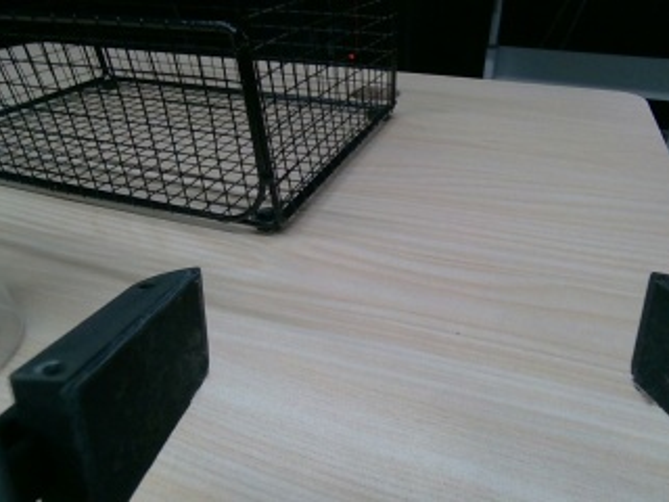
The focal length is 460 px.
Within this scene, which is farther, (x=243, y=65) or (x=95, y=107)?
(x=95, y=107)

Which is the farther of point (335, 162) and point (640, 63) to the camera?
point (640, 63)

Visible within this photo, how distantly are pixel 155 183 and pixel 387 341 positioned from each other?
20.3 cm

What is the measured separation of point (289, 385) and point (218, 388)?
0.027 meters

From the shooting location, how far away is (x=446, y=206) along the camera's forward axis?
273 mm

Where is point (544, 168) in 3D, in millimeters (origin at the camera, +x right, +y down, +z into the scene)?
(147, -58, 306)

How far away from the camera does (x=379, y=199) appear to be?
28.1 cm

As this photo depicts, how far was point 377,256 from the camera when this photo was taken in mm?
236

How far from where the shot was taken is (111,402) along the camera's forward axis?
65mm

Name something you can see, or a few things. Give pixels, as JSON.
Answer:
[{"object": "basket", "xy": [159, 116]}]

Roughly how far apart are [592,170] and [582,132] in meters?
0.071

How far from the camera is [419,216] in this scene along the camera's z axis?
0.867 ft

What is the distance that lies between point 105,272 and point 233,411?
0.115 metres

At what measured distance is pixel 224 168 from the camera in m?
0.320

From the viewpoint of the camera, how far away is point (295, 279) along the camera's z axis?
225 millimetres

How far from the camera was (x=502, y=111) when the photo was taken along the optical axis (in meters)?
0.397

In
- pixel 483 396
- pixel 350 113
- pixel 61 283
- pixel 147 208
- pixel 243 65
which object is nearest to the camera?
pixel 483 396

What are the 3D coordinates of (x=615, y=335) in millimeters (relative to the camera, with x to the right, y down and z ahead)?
(119, 36, 182)
